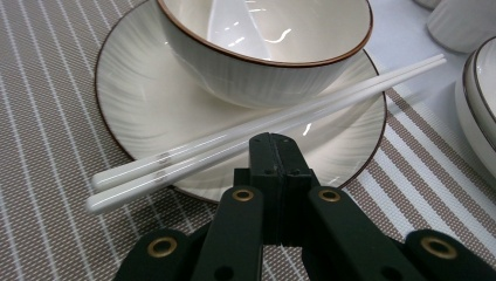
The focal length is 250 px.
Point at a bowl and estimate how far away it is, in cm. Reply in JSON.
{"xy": [314, 33], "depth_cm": 17.6}
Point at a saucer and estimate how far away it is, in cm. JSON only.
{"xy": [159, 110], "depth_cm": 16.3}
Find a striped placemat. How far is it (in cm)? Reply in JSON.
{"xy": [420, 189], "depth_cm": 17.4}
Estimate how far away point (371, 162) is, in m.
0.179
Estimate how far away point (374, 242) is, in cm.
5.4
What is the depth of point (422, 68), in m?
0.181
